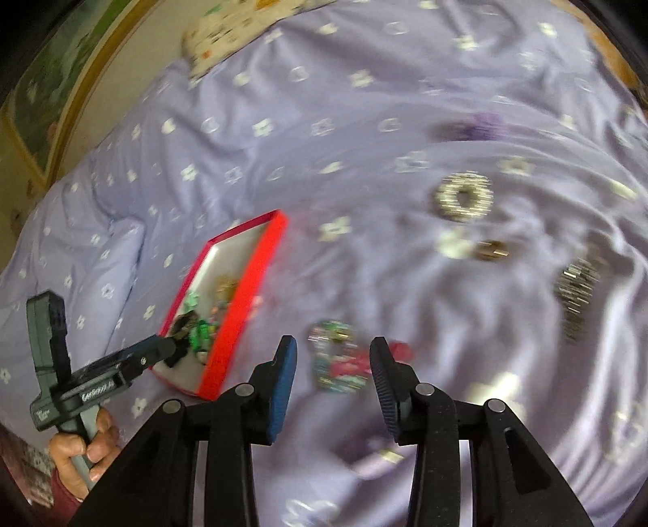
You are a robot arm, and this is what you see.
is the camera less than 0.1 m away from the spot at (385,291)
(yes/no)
no
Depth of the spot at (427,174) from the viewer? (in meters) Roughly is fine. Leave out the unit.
0.28
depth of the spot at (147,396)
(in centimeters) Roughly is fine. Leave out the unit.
30
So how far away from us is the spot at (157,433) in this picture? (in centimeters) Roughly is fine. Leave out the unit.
5
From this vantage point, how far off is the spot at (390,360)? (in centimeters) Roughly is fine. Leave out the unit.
10
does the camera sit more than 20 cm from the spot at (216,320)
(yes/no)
yes
